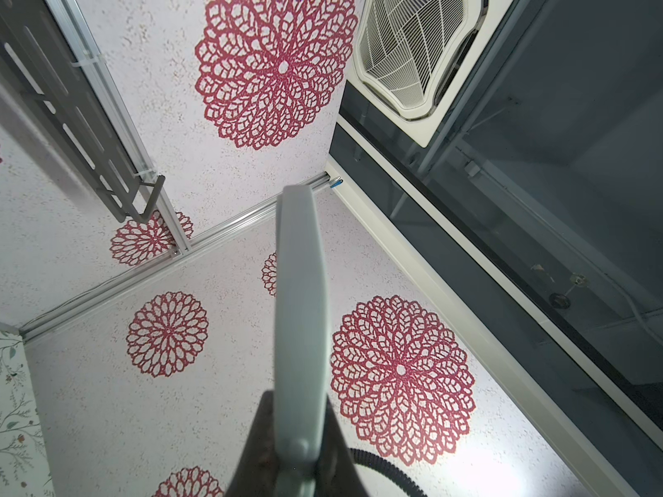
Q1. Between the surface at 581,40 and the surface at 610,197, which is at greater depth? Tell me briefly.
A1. The surface at 610,197 is more distant.

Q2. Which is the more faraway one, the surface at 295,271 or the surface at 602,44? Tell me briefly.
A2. My answer is the surface at 602,44.

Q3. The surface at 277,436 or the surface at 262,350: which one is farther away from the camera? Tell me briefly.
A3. The surface at 262,350 is further.

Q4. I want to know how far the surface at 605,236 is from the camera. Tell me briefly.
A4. Estimated at 1.95 metres.

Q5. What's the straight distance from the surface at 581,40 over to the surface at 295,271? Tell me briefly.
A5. ~2.39 metres

